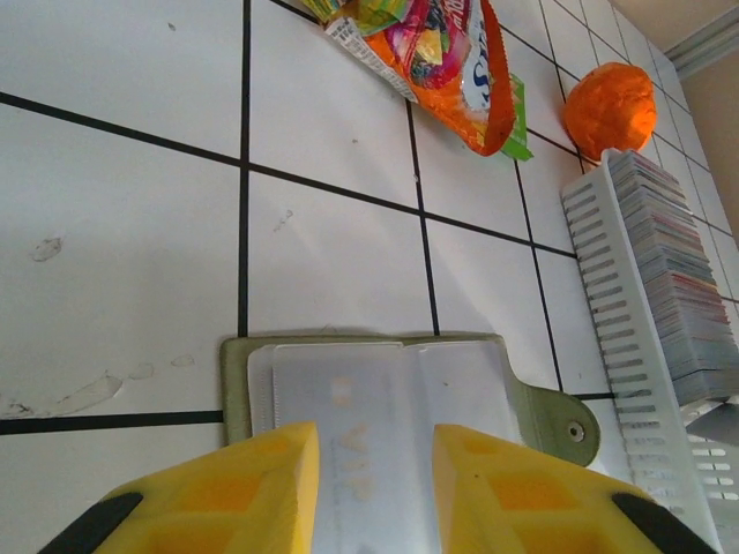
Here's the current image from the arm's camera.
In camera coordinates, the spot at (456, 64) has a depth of 24 centimeters.
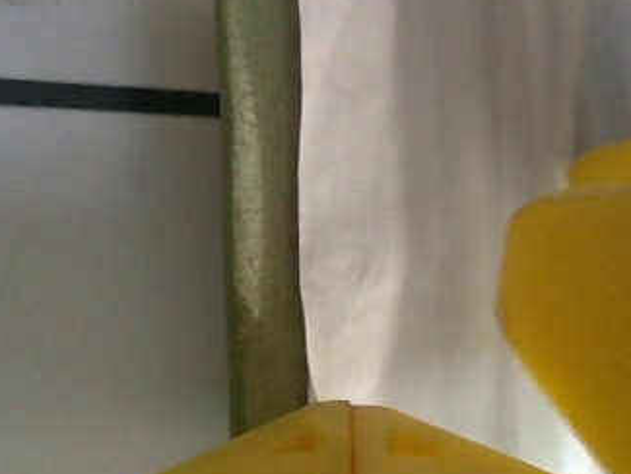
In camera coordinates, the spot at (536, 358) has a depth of 8 centimeters.
